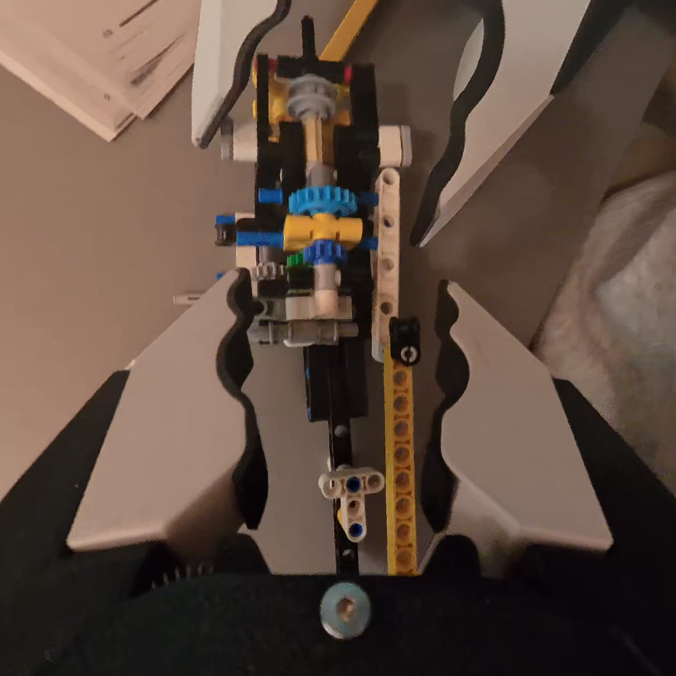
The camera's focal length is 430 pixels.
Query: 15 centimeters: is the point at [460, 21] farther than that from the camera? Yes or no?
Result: Yes.
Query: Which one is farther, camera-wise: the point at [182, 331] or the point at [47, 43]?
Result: The point at [47, 43].
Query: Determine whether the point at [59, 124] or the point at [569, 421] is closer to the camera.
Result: The point at [569, 421].
